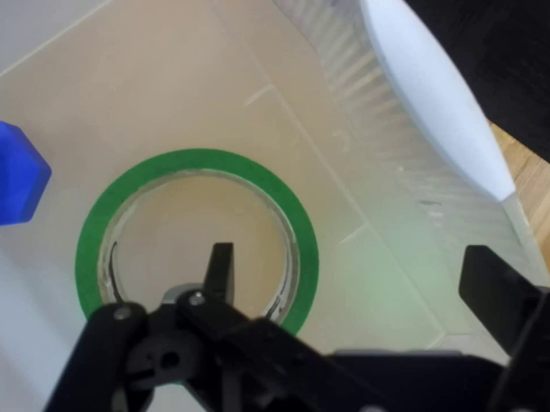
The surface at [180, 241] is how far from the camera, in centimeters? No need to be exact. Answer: 20 cm from the camera.
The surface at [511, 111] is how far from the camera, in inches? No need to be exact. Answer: I'd estimate 51 in.
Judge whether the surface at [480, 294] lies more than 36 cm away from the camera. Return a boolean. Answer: false
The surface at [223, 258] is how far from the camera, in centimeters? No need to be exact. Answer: Roughly 14 cm.
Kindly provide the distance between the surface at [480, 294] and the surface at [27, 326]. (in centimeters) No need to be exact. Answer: I'd say 20 cm.
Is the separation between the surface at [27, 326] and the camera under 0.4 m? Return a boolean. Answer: true
